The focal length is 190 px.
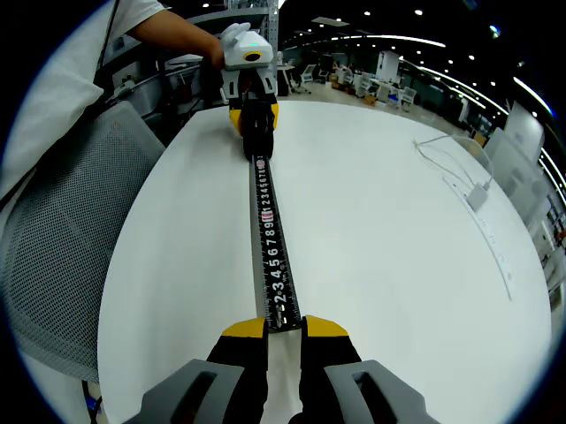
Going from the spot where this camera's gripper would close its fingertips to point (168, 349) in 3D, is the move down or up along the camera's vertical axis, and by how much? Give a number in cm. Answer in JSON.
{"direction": "down", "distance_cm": 4.1}

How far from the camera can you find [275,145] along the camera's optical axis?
0.977ft

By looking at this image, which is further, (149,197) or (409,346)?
(149,197)

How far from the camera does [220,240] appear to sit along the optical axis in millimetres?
177

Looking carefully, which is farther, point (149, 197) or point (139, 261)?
point (149, 197)

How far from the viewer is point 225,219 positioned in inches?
7.61

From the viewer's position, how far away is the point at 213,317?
0.13 m

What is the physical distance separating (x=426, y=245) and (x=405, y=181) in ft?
0.42

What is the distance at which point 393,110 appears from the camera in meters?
2.94

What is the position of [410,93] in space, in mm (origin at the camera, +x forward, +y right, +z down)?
(2929, 3055, -3204)

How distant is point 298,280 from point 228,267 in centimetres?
6.3

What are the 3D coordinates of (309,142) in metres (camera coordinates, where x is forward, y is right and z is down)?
(0.310, 0.042, -0.146)

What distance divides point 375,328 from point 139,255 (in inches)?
9.56

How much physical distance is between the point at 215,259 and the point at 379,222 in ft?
0.60

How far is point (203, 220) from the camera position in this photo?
0.627 feet

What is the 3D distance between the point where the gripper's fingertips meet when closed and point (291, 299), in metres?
0.009

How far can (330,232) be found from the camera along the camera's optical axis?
18.9 cm

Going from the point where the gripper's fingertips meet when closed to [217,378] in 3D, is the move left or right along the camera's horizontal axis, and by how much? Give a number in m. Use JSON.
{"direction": "left", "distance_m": 0.027}

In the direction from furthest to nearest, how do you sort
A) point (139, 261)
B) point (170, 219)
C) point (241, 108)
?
1. point (241, 108)
2. point (170, 219)
3. point (139, 261)

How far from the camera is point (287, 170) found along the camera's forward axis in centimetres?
25.1

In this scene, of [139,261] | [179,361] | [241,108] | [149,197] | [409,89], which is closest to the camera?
[179,361]

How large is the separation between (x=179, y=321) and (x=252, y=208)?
0.457ft

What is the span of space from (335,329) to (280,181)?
0.19 metres

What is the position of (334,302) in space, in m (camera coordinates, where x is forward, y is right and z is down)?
(0.144, 0.041, 0.066)

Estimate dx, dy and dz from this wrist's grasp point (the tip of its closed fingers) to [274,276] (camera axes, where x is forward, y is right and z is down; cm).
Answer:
(1.6, -1.2, -2.2)

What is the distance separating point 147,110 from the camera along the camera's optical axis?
83.0 centimetres
